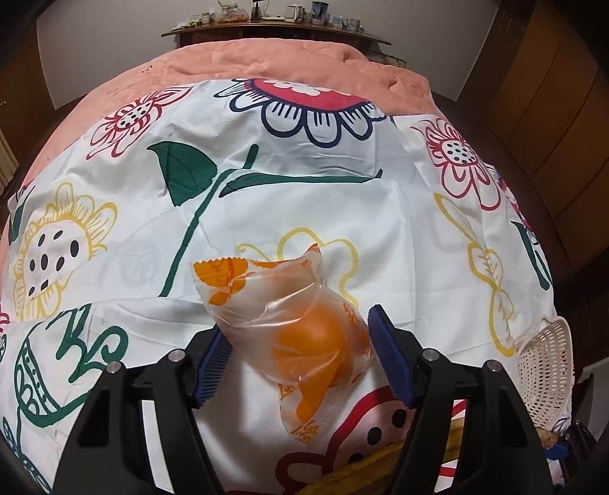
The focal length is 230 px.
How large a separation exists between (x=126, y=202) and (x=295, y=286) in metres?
0.27

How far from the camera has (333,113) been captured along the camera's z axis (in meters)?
0.24

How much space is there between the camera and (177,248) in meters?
0.15

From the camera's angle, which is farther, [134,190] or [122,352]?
[134,190]

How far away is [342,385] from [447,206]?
0.18 metres

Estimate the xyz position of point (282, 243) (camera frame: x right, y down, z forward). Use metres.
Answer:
(-0.013, -0.004, 0.151)

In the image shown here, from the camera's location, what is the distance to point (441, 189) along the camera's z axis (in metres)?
0.29

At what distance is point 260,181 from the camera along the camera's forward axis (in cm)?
17.9

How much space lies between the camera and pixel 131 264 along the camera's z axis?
153 millimetres

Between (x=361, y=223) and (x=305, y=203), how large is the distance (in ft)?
0.14

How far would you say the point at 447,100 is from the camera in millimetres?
2233

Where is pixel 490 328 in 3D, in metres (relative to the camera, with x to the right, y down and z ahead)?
(0.135, 0.056, 0.121)

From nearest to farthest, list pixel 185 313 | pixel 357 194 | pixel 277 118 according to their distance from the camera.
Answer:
pixel 185 313, pixel 357 194, pixel 277 118

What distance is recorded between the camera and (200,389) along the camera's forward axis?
2.43 inches

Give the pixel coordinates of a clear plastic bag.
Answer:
[305,339]

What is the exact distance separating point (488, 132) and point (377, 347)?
2462mm

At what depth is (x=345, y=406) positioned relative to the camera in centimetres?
10.3

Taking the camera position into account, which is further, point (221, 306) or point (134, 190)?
point (134, 190)
